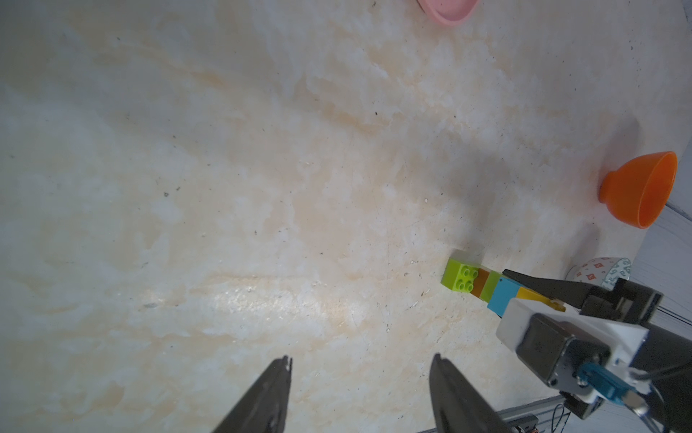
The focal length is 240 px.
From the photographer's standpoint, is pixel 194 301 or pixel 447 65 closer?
pixel 194 301

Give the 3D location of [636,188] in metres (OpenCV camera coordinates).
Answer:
(0.414, -0.054, 0.353)

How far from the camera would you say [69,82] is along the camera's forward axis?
0.421ft

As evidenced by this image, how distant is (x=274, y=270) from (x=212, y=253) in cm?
4.8

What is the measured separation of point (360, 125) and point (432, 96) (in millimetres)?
79

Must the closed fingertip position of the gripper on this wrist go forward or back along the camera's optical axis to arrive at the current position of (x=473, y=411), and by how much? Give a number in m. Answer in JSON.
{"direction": "back", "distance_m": 0.031}

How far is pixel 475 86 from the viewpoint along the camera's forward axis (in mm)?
243

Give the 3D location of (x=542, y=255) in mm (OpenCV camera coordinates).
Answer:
(295, 41, 378)

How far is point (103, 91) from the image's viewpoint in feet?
0.441

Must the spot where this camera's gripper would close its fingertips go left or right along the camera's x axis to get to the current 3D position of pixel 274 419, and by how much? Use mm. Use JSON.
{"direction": "left", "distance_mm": 25}

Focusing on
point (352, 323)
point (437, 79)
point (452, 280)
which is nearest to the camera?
point (437, 79)

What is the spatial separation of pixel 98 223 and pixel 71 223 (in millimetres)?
11

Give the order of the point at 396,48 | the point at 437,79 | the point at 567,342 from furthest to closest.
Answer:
the point at 437,79 > the point at 396,48 > the point at 567,342

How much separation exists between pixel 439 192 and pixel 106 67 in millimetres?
263

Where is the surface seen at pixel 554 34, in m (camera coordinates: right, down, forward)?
(0.226, -0.203, 0.272)

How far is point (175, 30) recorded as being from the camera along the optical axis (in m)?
0.140

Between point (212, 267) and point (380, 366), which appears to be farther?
point (380, 366)

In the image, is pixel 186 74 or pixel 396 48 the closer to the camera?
pixel 186 74

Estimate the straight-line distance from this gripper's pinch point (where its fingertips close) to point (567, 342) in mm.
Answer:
118

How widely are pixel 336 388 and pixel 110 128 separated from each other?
0.278 metres

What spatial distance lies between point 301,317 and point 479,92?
0.896 ft

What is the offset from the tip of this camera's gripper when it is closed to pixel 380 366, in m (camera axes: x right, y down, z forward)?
(0.032, 0.103, 0.189)

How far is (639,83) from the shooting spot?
37.5cm

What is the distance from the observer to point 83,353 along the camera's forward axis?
160mm

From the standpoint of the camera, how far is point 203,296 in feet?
0.602

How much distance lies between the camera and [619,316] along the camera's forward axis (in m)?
0.170

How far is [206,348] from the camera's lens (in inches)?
7.64
